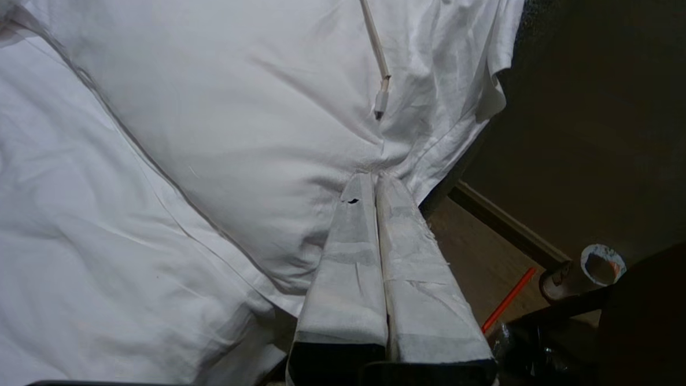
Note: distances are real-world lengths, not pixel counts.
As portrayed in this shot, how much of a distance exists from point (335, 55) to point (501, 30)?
159mm

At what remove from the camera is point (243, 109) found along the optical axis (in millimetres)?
324

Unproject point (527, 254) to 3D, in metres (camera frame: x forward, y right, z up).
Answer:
(0.987, 0.487, -0.163)

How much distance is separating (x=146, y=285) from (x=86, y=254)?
0.062 m

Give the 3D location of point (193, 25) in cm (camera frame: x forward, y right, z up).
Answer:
(34.3, -13.8, 15.4)

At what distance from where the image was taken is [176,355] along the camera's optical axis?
0.997 ft

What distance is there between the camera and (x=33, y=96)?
0.403m

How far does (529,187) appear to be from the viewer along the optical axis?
85.1cm

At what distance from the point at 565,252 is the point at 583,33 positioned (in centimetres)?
55.3

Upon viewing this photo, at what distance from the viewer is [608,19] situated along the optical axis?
533 millimetres

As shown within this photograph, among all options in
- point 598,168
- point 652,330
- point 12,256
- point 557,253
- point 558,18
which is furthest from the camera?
point 557,253

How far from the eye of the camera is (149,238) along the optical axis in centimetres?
33.2

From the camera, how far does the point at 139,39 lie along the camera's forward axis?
13.88 inches

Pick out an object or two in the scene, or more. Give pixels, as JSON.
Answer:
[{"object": "charging cable", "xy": [381, 102]}]

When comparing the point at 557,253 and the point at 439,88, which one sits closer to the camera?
the point at 439,88

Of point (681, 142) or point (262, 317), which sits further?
point (681, 142)

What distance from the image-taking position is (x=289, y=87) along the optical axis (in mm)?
333

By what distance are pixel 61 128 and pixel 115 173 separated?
3.56 inches
